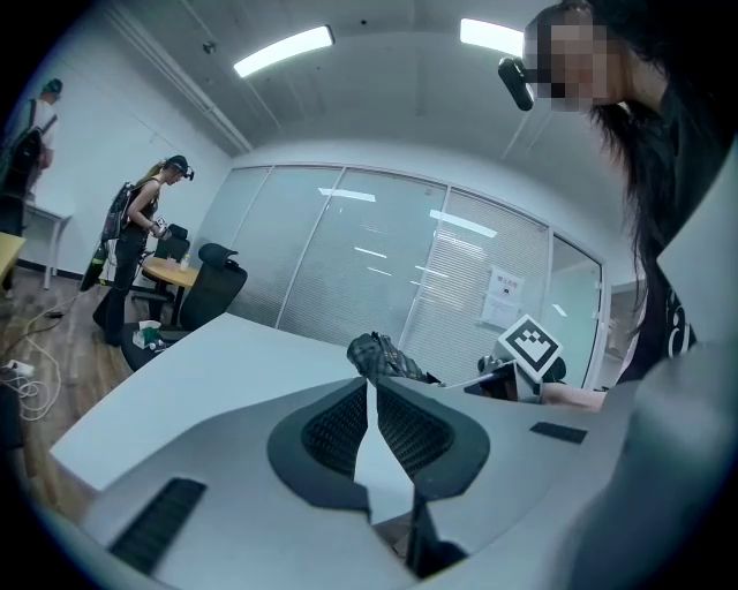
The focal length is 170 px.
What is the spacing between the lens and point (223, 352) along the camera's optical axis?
46.9 cm

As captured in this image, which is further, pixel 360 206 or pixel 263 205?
pixel 263 205

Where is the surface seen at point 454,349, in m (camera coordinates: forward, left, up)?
(1.220, -0.654, -0.427)

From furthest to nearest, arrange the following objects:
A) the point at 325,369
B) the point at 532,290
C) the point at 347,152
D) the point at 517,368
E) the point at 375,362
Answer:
the point at 347,152
the point at 532,290
the point at 325,369
the point at 375,362
the point at 517,368

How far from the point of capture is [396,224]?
4.712 feet

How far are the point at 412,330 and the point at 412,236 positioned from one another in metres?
0.767

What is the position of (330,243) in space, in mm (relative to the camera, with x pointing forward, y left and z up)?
(1501, 348, 451)

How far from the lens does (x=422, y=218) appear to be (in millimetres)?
1408

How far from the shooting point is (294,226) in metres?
1.592

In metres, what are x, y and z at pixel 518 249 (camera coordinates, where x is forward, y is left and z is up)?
(1.236, -1.313, 0.395)

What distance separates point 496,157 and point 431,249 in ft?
4.818

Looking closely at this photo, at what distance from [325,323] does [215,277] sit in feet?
2.875

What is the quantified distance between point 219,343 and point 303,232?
4.325 ft

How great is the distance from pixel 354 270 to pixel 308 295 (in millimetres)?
458

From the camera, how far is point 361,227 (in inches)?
58.18

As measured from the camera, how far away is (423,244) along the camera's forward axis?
137.5 cm

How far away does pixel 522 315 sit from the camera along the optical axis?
1.157 metres

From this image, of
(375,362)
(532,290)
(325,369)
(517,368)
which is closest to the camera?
(517,368)

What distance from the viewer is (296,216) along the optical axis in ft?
5.278

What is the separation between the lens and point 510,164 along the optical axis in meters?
1.342

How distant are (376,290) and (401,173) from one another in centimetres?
118.6

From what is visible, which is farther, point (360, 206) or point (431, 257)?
point (360, 206)

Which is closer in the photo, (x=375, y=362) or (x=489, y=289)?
(x=375, y=362)
